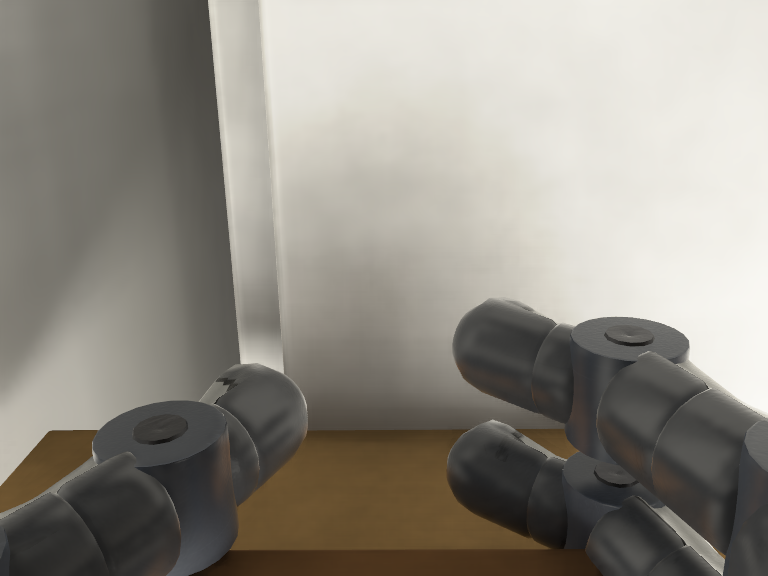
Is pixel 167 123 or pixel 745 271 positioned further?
pixel 167 123

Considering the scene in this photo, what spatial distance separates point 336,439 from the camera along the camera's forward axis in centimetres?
17.8

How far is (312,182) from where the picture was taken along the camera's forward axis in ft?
0.530

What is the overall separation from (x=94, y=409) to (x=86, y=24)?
0.136 metres

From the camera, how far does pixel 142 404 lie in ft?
1.011

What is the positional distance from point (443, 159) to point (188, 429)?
0.085 m

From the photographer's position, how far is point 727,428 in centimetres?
8.0

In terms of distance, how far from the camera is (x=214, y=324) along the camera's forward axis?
431mm

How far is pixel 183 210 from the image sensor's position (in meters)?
0.371

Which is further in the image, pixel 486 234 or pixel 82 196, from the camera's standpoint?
pixel 82 196

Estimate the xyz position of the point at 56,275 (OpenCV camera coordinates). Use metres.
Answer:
(-0.104, -0.004, 0.231)

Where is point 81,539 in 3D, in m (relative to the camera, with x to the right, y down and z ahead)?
(-0.035, 0.029, 0.085)

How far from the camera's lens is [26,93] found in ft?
0.701

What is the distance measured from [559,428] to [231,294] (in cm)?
32.9

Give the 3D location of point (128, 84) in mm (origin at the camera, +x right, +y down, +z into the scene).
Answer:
(-104, -83, 296)

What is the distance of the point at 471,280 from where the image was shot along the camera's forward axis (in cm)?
16.9

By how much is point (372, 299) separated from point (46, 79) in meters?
0.134

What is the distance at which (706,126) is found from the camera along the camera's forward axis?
0.513 ft

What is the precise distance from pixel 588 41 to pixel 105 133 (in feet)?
0.623

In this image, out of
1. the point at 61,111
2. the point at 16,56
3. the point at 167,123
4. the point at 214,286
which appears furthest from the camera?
the point at 214,286

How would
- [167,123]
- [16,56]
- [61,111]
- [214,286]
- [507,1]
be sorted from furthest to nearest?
1. [214,286]
2. [167,123]
3. [61,111]
4. [16,56]
5. [507,1]

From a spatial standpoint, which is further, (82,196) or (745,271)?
(82,196)

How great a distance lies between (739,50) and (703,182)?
0.028m
